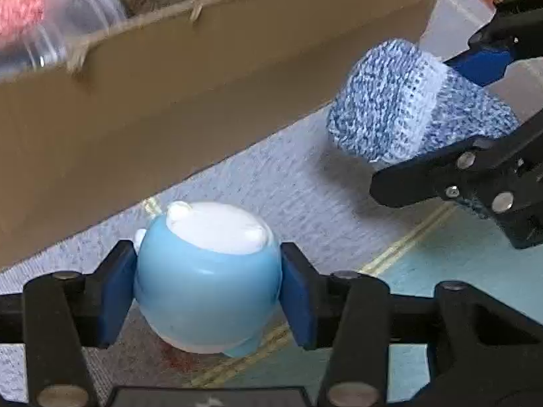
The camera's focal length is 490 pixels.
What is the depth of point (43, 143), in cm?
15.7
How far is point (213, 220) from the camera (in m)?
0.14
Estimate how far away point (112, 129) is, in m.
0.17
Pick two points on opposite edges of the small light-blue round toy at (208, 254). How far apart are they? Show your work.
Real span ≈ 4.5 cm
Edges: (208, 201), (208, 354)
Span in pixels = 354 - 201 = 153 px
